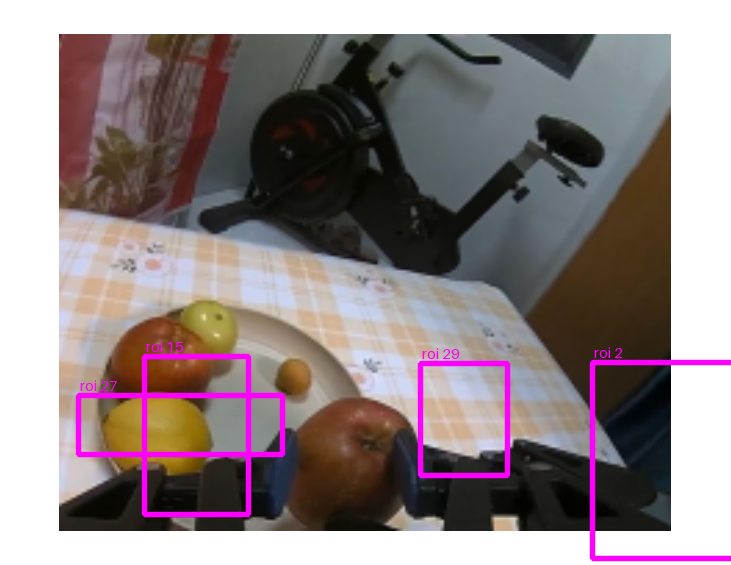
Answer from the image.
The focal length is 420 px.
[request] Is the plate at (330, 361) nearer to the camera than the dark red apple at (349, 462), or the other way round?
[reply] Pretty sure it's the dark red apple.
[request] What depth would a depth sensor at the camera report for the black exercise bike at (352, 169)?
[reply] About 130.3 cm from the camera.
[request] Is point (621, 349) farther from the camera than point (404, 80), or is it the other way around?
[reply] Point (404, 80) is more distant.
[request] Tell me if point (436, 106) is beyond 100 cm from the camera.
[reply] yes
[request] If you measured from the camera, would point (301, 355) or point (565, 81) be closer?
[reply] Pretty sure it's point (301, 355).
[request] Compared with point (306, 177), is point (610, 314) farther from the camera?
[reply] no
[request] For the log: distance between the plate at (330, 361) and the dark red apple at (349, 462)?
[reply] I get 19.0 cm.
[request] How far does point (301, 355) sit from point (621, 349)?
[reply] It's about 77.0 cm.
